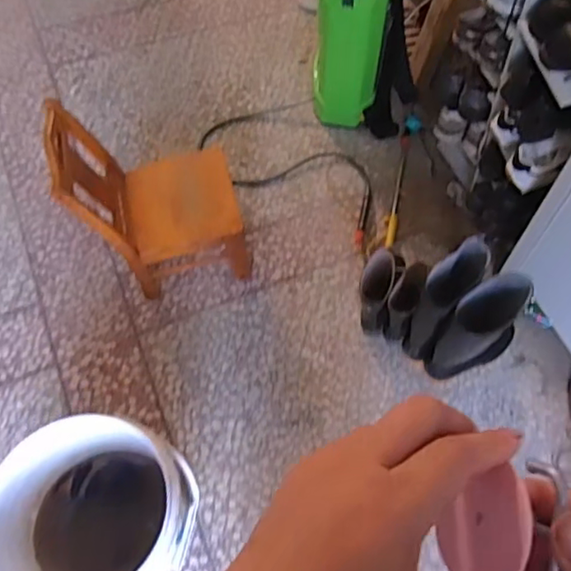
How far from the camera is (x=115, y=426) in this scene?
1.03 meters

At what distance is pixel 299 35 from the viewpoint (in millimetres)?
1851

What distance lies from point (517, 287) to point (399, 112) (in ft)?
2.74

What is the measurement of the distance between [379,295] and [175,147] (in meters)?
0.80

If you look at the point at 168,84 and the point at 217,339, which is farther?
the point at 168,84

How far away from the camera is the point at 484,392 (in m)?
1.34

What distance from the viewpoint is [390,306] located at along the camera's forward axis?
1246 mm

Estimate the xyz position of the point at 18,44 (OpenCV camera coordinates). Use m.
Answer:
(-0.791, -0.721, 1.834)

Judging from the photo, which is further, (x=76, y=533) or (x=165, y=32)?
(x=165, y=32)

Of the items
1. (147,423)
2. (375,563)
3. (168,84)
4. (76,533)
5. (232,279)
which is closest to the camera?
(375,563)

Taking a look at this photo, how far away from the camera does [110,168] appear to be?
1319 millimetres

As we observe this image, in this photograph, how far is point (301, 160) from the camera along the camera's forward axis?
1.65 metres

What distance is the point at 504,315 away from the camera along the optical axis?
1.05 m

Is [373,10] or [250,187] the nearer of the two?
[373,10]

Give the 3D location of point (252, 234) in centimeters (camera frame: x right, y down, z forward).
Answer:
(-8.1, -13.2, 153.9)

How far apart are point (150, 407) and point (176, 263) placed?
1.158 ft

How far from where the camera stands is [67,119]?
117.9cm

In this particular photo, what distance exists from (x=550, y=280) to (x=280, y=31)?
119.1 cm

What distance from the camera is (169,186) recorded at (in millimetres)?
1361

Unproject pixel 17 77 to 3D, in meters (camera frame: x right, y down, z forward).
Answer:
(-0.769, -0.603, 1.781)

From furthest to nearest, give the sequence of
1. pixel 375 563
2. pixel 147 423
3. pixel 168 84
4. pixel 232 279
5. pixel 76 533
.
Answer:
pixel 168 84, pixel 232 279, pixel 147 423, pixel 76 533, pixel 375 563

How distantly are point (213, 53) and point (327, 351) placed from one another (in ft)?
3.37

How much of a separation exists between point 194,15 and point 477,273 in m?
1.34
